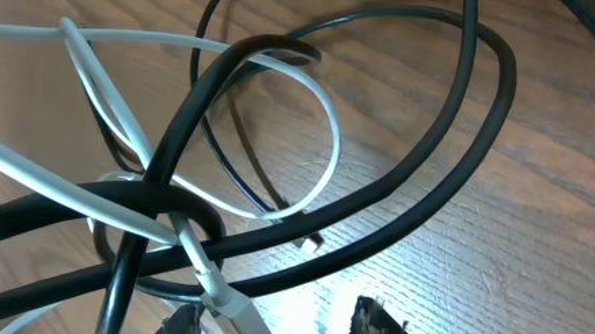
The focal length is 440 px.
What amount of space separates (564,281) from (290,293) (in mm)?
134

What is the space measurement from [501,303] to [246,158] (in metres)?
0.150

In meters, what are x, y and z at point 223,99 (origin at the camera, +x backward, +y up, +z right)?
(-0.264, 0.040, -0.045)

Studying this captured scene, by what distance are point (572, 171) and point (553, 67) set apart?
0.043m

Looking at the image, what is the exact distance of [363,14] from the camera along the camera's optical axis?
0.725 feet

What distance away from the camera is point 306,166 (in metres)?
0.242

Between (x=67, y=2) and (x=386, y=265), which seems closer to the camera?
(x=386, y=265)

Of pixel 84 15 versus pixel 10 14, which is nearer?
pixel 84 15

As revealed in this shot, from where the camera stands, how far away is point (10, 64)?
1.197 ft

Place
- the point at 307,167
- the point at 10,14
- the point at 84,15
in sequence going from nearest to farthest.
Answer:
the point at 307,167 < the point at 84,15 < the point at 10,14

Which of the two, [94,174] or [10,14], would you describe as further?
[10,14]

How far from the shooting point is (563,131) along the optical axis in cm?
18.8

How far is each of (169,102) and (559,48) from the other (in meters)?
0.212

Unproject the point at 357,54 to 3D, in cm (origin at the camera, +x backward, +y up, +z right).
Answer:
(-22.5, 5.6, 3.0)

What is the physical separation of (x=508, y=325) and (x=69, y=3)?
0.351 m

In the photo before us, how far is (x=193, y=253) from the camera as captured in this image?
9.7 centimetres

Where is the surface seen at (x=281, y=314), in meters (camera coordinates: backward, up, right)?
(-0.256, -0.087, -0.009)

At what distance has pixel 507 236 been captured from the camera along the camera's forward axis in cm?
19.9

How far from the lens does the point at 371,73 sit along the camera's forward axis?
0.223 m

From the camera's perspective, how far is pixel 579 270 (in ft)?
0.616

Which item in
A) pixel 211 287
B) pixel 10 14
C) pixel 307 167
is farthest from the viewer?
pixel 10 14

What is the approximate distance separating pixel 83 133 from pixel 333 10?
8.38 inches

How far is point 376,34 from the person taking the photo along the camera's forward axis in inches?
8.66
